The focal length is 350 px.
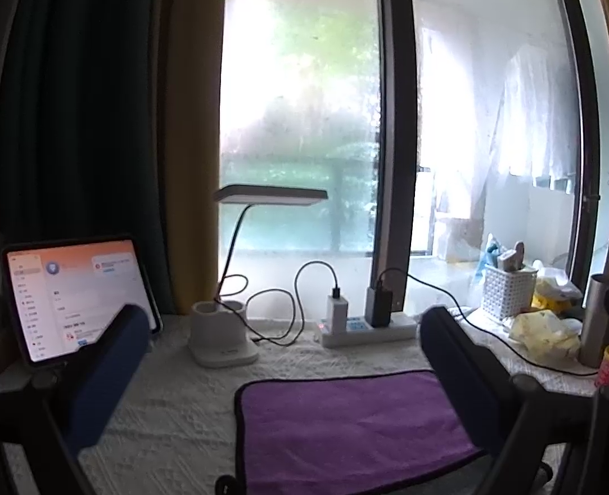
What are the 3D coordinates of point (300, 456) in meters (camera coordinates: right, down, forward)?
(0.000, 0.221, 0.315)

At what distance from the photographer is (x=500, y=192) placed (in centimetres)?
87.4

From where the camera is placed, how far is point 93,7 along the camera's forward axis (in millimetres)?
411

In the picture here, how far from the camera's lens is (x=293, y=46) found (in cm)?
68.5

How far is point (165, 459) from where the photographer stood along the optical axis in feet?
0.932

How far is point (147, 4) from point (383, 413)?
0.696 meters

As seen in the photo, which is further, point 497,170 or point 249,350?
point 497,170

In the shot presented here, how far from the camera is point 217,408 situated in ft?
1.274

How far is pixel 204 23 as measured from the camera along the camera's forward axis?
47.0 centimetres

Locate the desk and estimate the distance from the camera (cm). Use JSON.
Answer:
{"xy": [182, 419], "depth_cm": 35.4}

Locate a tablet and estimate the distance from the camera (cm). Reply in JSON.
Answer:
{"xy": [75, 295], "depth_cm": 42.7}

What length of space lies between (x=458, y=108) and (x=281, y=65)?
1.527 ft

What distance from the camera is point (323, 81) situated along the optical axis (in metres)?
0.717

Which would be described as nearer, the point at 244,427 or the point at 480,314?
the point at 244,427

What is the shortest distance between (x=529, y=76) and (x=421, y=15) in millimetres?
434

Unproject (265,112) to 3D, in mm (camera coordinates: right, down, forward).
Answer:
(-83, -294, 708)

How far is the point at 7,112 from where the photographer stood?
0.400 m

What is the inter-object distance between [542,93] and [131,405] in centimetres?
130.4

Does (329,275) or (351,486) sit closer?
(351,486)
